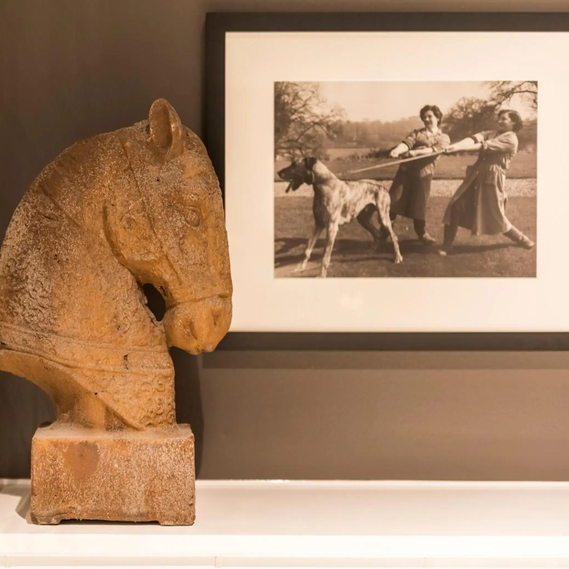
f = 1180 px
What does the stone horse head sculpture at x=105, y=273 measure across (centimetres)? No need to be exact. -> 19 centimetres
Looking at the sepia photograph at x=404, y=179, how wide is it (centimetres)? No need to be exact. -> 24 centimetres
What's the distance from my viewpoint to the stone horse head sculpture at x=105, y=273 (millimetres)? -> 957 millimetres
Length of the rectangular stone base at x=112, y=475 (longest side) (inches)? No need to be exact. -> 5 inches
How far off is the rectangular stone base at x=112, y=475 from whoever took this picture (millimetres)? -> 951 millimetres
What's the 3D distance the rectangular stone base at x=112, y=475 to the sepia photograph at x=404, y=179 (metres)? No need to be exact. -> 0.38 metres
